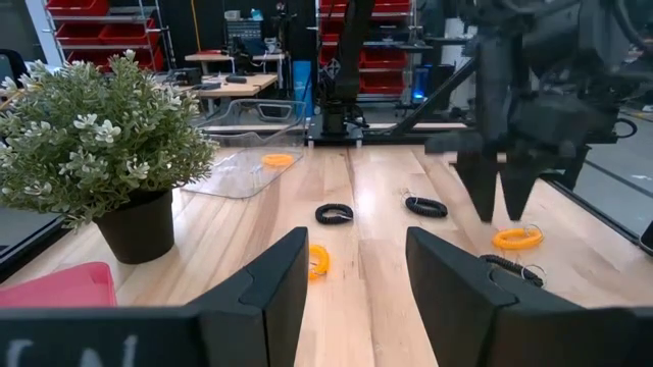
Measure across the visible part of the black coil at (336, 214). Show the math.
Physical span ≈ 5.4 cm
Edge pixels: (315, 214), (353, 214)
Span in pixels = 353 − 315 = 38 px
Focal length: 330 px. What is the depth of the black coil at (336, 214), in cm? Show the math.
Distance = focal length × physical span / span in pixels = 330 × 5.4 / 38 = 46.9 cm
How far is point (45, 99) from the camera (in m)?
0.28
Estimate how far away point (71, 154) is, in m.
0.28
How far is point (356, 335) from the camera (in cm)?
29.1
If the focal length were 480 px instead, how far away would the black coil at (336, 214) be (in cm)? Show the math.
Distance = focal length × physical span / span in pixels = 480 × 5.4 / 38 = 68.2 cm
